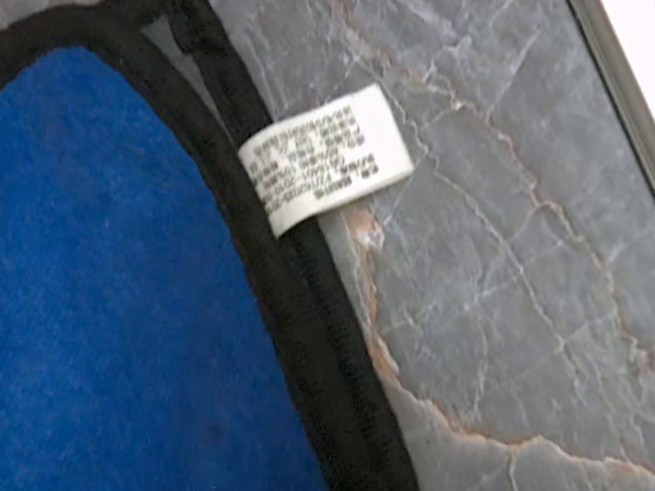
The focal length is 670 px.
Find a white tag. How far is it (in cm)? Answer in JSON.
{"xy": [332, 153], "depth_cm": 14.6}
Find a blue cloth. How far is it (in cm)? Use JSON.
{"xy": [31, 450], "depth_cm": 15.8}
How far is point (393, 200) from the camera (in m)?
0.144
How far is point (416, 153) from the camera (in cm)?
14.3
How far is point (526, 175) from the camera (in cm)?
13.7
